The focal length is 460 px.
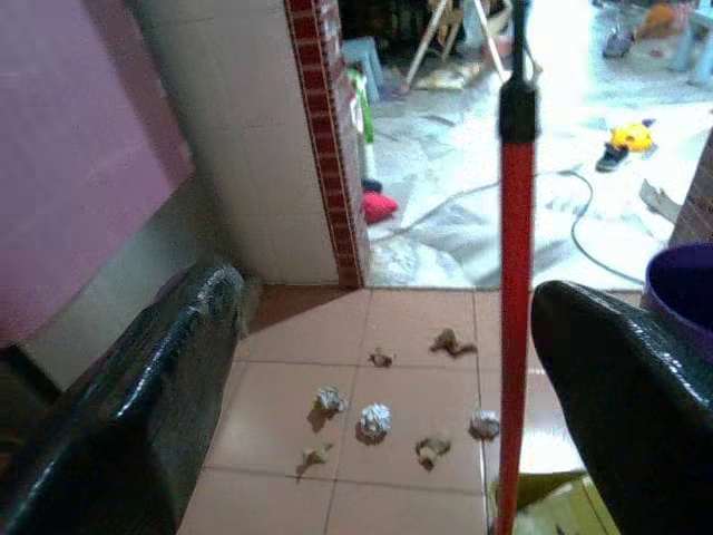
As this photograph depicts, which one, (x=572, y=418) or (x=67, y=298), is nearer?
(x=572, y=418)

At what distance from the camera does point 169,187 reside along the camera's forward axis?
92.9 centimetres

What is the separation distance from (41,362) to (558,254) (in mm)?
1196

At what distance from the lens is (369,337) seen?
3.729ft

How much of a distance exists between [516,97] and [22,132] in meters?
0.680

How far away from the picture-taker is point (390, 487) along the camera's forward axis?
2.814 ft

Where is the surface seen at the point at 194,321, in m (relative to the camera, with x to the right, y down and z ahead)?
(-0.027, 0.009, 0.072)

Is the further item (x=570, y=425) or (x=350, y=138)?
(x=350, y=138)

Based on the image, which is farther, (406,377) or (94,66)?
(406,377)

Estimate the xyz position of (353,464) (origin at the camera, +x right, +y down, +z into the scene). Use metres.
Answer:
(-0.014, 0.392, 0.898)

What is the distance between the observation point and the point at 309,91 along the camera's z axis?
3.203ft

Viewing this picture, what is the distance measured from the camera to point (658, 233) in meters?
1.275

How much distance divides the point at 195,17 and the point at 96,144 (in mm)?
363

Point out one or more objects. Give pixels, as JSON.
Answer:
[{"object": "red handle", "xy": [515, 302]}]

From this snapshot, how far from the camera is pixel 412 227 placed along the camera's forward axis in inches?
57.27

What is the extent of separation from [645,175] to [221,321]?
173.9 centimetres

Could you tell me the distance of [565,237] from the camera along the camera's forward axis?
1.313 m

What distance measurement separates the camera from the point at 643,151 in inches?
63.32
